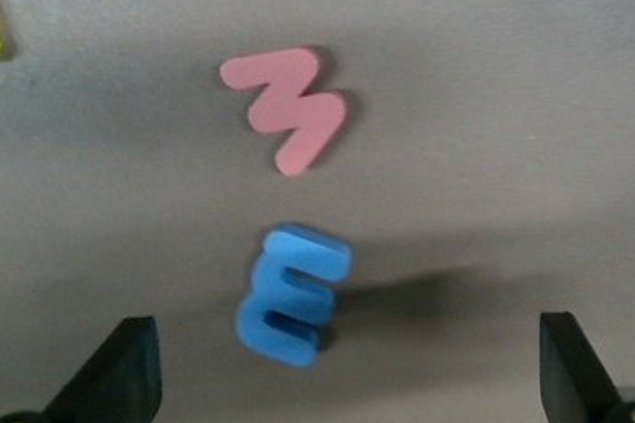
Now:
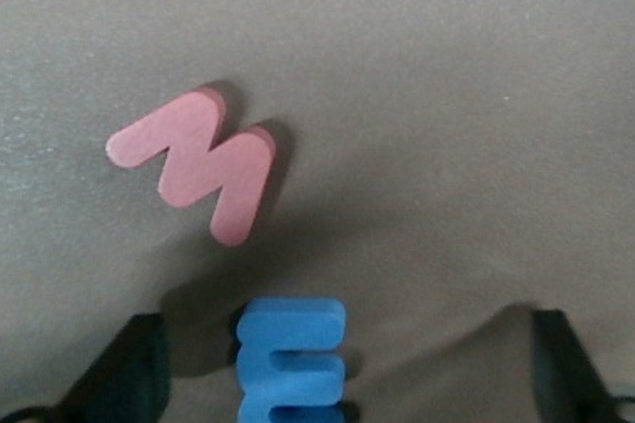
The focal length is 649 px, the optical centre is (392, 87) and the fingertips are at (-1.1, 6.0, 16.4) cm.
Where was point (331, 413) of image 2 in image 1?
[311, 332]
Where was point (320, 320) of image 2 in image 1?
[329, 255]
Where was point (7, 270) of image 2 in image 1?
[103, 134]
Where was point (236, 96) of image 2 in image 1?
[329, 63]
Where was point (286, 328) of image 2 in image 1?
[302, 252]
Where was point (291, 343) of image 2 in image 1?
[302, 265]
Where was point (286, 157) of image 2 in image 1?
[350, 124]
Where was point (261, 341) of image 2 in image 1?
[279, 256]
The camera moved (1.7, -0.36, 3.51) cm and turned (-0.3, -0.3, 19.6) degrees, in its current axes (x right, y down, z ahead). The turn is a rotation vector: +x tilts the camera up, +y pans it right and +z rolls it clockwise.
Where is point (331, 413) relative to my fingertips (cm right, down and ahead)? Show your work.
Same point in image 1: (311, 332)
Lens distortion: small
Corrected for the turn = (311, 332) rotated by (0.3, 0.3, -19.6) degrees = (401, 340)
Disparity in y = 340 - 413 = -73 px
Pixels from centre = 340 - 87 = 253 px
Depth = (focal length * move down - pixels from centre * move ahead) / disparity = (649 * (-0.36) - 253 * 3.51) / (-73) = (-233.64 - 888.03) / (-73) = -1121.67 / (-73) = 15.4 cm
Right of the camera = (x - centre x) * depth / focal length = (331 - 392) * 15.4 / 649 = -1.4 cm
Down from the camera = (y - centre y) * depth / focal length = (413 - 87) * 15.4 / 649 = 7.7 cm
Offset = (right, down, depth) - fingertips = (-1.4, 7.7, 15.4) - (-1.1, 6.0, 16.4) = (-0.3, 1.7, -1.0) cm
Would the fingertips close on that exact spot? maybe
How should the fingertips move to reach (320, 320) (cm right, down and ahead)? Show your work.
Same point in image 1: (329, 255)
Lens distortion: small
Corrected for the turn = (329, 255) rotated by (0.3, 0.3, -19.6) degrees = (392, 262)
Disparity in x = 392 - 320 = 72 px
Pixels from centre = 392 - 392 = 0 px
Depth = (focal length * move right - pixels from centre * move ahead) / disparity = (649 * 1.7 - 0 * 3.51) / 72 = (1103.3 - 0) / 72 = 1103.3 / 72 = 15.3 cm
Right of the camera = (x - centre x) * depth / focal length = (320 - 392) * 15.3 / 649 = -1.7 cm
Down from the camera = (y - centre y) * depth / focal length = (320 - 87) * 15.3 / 649 = 5.5 cm
Offset = (right, down, depth) - fingertips = (-1.7, 5.5, 15.3) - (-1.1, 6.0, 16.4) = (-0.6, -0.5, -1.1) cm
Would the fingertips close on that exact spot? yes
